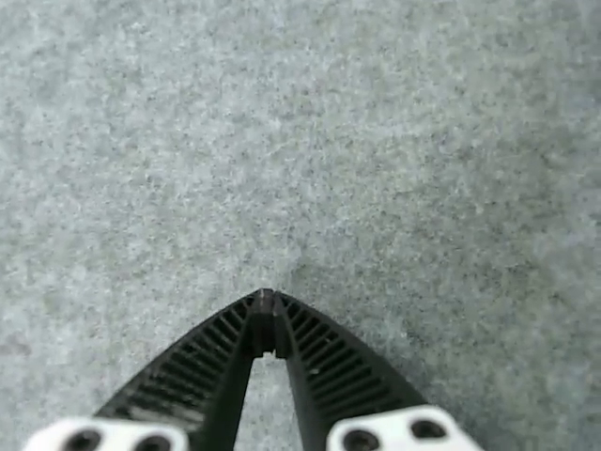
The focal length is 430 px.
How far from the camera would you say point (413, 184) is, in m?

0.135

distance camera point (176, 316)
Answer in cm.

14.5

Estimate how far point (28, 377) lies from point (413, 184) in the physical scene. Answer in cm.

14.9

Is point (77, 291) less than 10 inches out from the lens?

Yes

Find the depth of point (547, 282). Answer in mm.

126

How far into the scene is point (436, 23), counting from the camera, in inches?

5.5

